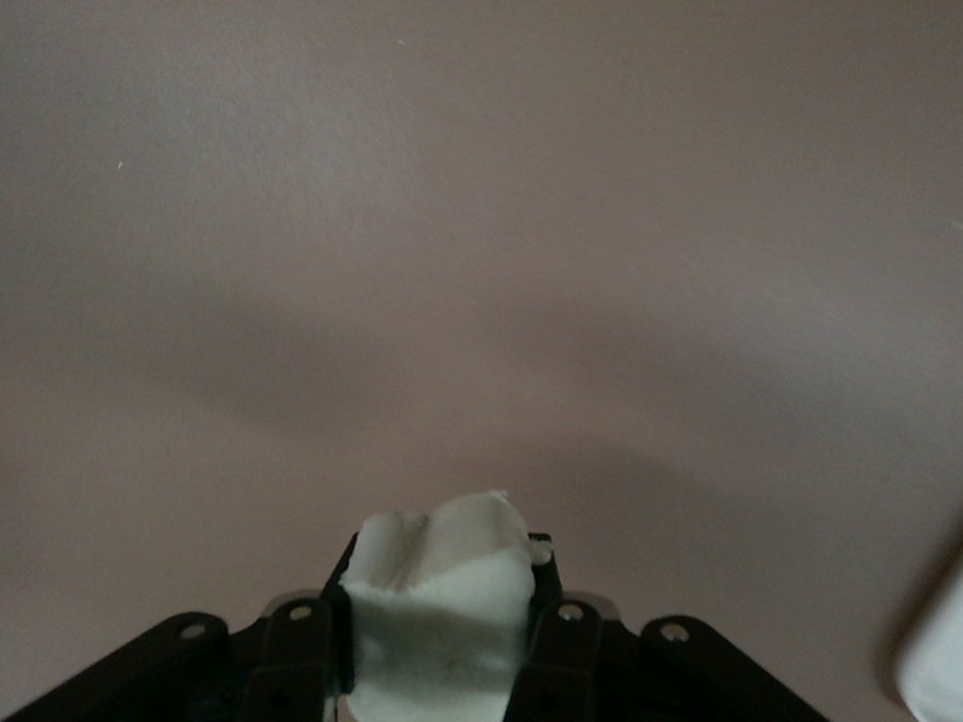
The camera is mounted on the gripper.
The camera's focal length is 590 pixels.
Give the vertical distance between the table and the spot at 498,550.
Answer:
15.8 cm
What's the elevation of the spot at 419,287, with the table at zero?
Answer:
0.0 cm
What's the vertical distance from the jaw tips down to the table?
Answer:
12.4 cm
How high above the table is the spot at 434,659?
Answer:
16.2 cm
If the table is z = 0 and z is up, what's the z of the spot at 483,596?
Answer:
16.1 cm
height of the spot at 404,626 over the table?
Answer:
16.1 cm
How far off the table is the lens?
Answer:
27.2 cm
